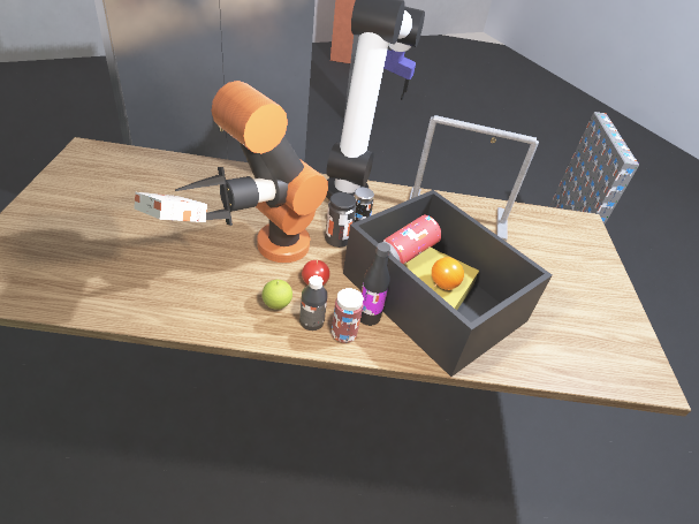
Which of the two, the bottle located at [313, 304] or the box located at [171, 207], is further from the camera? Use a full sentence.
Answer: As for the bottle located at [313, 304] and the box located at [171, 207], the farther away is the bottle.
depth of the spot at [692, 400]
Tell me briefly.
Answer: The spot at [692, 400] is at a depth of 2.11 metres.
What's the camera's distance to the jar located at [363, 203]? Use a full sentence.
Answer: In this image, the depth of the jar located at [363, 203] is roughly 1.46 metres.
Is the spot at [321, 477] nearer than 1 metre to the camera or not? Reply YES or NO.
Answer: NO
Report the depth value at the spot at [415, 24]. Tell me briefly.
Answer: The spot at [415, 24] is at a depth of 1.57 metres.
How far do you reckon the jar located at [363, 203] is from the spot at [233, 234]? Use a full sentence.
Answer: The 3D distance between the jar located at [363, 203] and the spot at [233, 234] comes to 0.38 metres.
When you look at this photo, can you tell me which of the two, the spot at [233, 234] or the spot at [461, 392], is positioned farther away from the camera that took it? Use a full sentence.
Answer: Of the spot at [233, 234] and the spot at [461, 392], the camera is farther from the spot at [461, 392].
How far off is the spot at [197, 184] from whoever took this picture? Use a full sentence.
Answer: Relative to the camera, the spot at [197, 184] sits at a depth of 1.09 metres.
